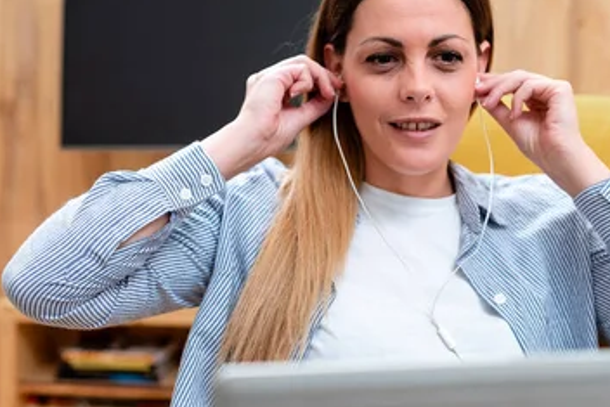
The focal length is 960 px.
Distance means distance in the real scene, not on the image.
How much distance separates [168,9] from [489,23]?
125cm

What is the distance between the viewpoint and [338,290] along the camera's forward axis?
1215mm

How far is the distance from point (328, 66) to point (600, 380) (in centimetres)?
86

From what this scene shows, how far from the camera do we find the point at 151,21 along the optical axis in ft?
7.80

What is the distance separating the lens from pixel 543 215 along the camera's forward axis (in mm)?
1323

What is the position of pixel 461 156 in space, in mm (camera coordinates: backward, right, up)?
(-1427, 235, 70)

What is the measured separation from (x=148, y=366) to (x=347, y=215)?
1221 mm

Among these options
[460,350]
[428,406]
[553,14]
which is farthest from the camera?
[553,14]

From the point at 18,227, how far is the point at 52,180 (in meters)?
0.16

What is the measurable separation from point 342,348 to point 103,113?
141 centimetres

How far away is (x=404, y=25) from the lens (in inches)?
46.8

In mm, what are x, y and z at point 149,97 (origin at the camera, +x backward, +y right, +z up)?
(-2396, -382, 261)

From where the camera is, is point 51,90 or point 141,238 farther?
point 51,90

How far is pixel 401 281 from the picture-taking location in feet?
4.03

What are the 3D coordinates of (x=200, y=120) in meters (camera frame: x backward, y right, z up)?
(-2.37, -0.26, 0.20)

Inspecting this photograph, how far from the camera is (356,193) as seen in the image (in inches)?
50.8

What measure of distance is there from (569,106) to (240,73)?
1.25m

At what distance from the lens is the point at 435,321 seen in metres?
1.19

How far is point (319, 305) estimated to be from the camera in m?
1.19

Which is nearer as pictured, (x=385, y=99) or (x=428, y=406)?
(x=428, y=406)

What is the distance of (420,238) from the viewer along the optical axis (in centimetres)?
128

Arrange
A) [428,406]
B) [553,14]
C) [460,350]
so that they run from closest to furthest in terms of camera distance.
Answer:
1. [428,406]
2. [460,350]
3. [553,14]
